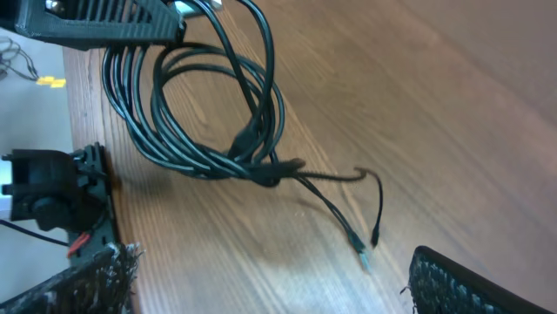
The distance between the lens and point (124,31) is 6 in.
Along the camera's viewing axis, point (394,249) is 16 in out.
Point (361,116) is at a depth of 21 in.
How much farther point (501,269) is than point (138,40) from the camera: 8 in.
